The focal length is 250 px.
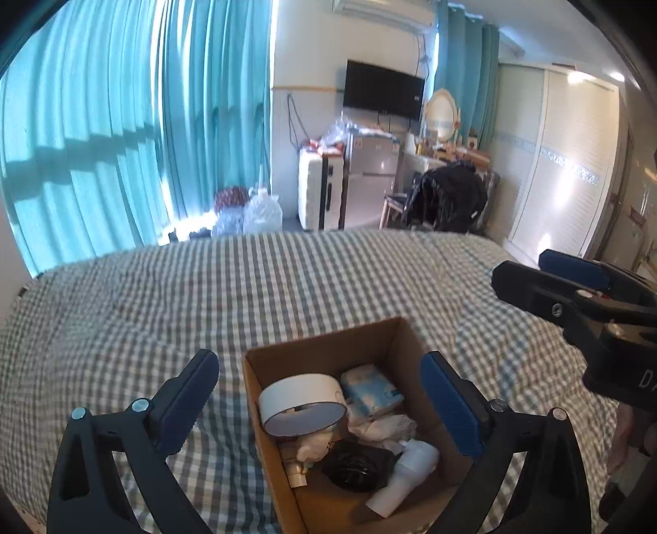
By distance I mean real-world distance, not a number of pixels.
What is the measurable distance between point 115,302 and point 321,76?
205.3cm

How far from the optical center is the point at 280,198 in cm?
210.3

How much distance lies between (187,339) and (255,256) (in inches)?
8.56

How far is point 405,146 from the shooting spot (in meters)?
1.926

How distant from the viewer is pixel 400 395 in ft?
0.928

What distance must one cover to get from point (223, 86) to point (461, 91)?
7.119ft

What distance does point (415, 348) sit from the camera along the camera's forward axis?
26.4 centimetres

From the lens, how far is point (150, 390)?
10.10 inches

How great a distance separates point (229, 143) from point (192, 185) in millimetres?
488

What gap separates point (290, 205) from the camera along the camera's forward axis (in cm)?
215.9

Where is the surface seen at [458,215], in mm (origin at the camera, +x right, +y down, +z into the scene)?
(728, -348, 1141)

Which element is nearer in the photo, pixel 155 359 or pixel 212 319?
pixel 155 359

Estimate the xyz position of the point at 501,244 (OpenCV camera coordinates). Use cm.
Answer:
(195.1, -40.0, 215.4)

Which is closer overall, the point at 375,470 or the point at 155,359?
the point at 375,470

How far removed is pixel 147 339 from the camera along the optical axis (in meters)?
0.320

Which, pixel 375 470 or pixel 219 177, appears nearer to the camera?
pixel 375 470

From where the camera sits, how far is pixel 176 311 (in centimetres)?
39.4

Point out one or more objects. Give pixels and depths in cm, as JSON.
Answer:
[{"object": "cardboard box", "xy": [328, 353], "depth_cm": 28.5}, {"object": "white cylindrical lampshade-like drum", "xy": [301, 404], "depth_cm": 19.2}, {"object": "black pouch", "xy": [355, 464], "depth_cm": 21.0}, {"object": "blue-and-white tissue pack", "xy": [371, 390], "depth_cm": 29.0}, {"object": "checked bedspread", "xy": [205, 288], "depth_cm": 43.6}]
